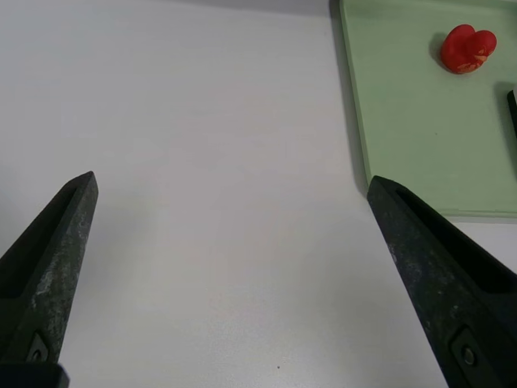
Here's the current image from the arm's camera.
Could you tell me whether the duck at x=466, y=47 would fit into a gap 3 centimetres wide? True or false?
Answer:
false
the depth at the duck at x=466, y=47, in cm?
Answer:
I'd say 36.4 centimetres.
